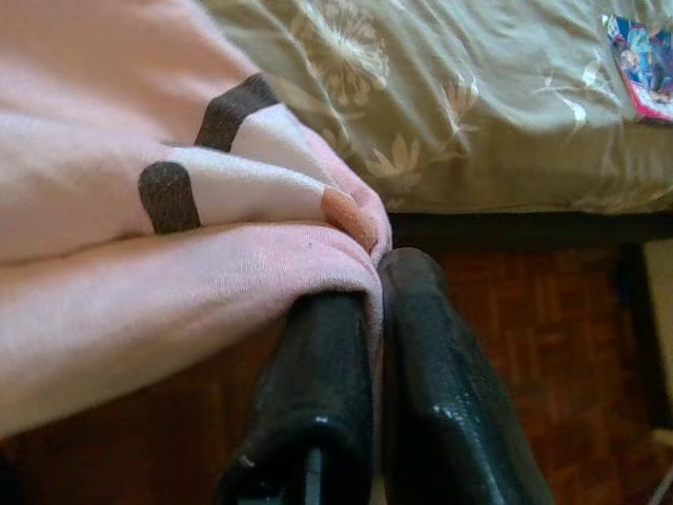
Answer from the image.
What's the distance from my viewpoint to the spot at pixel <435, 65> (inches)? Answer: Somewhere near 15.8 in.
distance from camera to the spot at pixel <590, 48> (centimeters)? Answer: Somewhere near 58.1 cm.
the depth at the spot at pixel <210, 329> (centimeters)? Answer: 6.8 cm or so.
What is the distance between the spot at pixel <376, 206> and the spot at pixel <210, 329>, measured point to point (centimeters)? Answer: Looks like 4.8 cm.
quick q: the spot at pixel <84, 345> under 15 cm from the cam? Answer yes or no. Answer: yes
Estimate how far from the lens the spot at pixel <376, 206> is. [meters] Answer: It's 0.098 m away.
